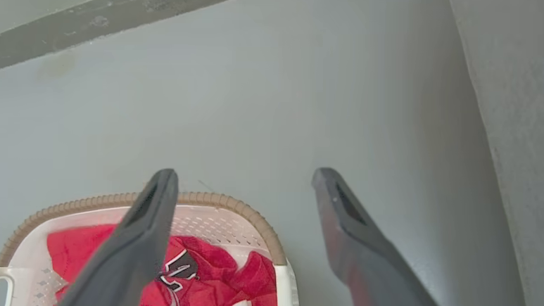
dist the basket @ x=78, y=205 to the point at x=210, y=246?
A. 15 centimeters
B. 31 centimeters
A
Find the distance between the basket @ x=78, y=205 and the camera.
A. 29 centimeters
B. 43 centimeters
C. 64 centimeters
A
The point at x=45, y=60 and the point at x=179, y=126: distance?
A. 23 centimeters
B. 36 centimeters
B
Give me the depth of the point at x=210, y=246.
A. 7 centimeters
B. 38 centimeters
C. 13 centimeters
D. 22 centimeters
B
